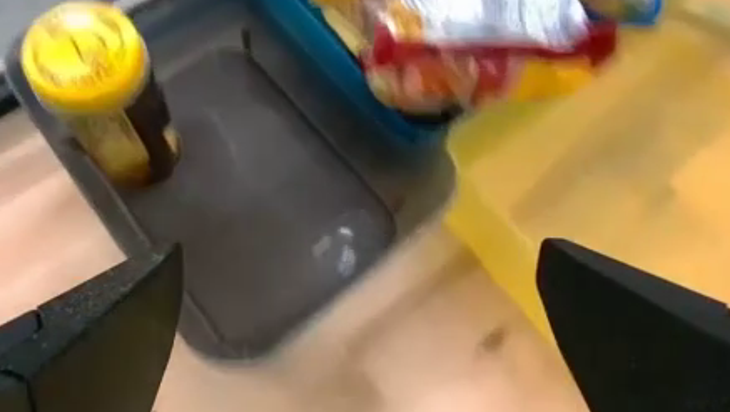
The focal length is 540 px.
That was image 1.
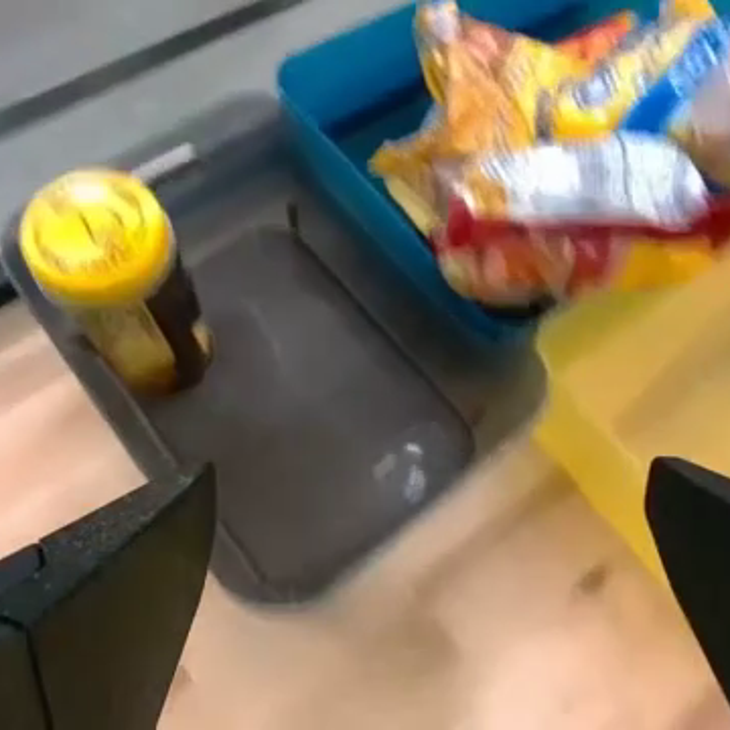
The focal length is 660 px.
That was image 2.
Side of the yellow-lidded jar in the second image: left.
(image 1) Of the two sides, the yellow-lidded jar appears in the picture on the left.
